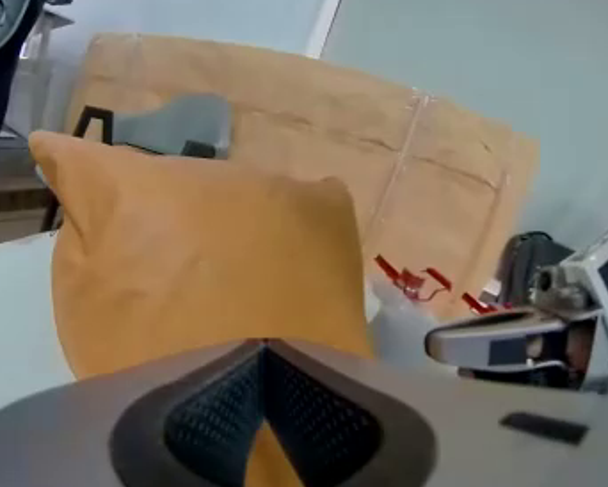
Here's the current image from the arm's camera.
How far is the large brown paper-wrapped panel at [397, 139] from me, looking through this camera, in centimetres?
77.8
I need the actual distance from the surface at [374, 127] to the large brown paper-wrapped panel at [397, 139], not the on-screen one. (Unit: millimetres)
81
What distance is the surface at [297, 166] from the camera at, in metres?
0.855
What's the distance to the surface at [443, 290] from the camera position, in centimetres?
64.7
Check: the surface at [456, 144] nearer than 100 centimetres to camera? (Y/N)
Y
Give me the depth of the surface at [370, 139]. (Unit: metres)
0.793
